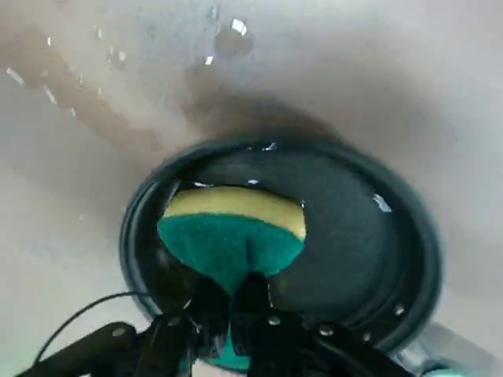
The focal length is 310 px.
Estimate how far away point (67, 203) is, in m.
0.191
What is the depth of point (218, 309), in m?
0.116
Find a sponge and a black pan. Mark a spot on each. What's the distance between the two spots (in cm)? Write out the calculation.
Sponge: pixel (232, 236), depth ≈ 13.7 cm
Black pan: pixel (354, 236), depth ≈ 16.5 cm
Difference across the image ≈ 6.4 cm
Depth difference = 16.5 - 13.7 = 2.8 cm
Total distance = sqrt(difference across the image^2 + depth difference^2) = sqrt(6.4^2 + 2.8^2) = 7.0 cm
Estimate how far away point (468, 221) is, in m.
0.153
